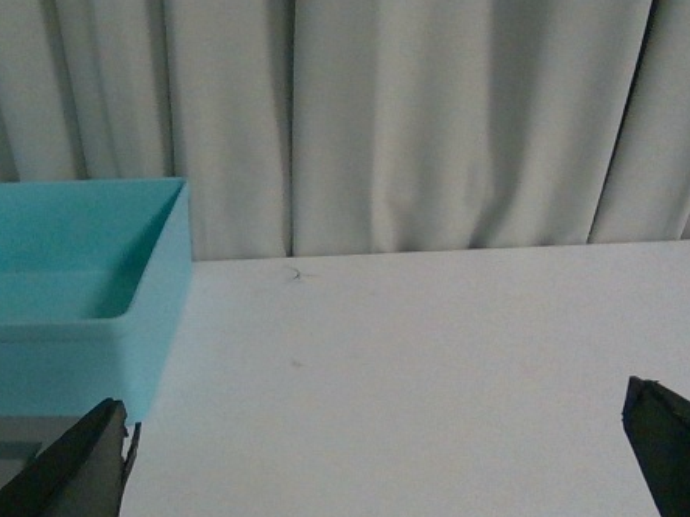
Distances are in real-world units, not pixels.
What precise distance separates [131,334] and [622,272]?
0.49 metres

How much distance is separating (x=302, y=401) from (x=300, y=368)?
39mm

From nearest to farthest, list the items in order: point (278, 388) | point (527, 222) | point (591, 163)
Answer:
point (278, 388) < point (591, 163) < point (527, 222)

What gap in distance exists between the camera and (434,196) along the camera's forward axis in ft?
2.14

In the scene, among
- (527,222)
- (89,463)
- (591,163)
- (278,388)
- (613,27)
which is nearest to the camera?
(89,463)

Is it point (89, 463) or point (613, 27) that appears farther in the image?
point (613, 27)

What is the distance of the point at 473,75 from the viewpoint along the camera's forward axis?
586mm

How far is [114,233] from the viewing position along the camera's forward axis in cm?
60.2

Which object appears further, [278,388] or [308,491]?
[278,388]

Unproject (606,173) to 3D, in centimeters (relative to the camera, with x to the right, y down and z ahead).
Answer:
(26.4, -8.6, 64.4)

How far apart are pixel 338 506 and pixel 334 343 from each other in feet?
0.55

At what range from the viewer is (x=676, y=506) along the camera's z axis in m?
0.09

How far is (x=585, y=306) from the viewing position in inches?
23.36

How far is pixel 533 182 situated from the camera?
25.19 inches

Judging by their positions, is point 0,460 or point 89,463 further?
point 0,460

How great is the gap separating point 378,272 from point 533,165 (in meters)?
0.19

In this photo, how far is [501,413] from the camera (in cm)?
47.1

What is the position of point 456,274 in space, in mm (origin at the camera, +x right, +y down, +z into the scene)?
(112, 16, 640)

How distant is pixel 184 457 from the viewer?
42.8cm

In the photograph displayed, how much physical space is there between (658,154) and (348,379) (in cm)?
38.1

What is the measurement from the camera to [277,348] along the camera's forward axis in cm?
53.4

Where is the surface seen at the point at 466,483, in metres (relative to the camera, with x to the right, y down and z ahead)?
(0.081, 0.150, 0.415)

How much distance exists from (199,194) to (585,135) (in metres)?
0.38
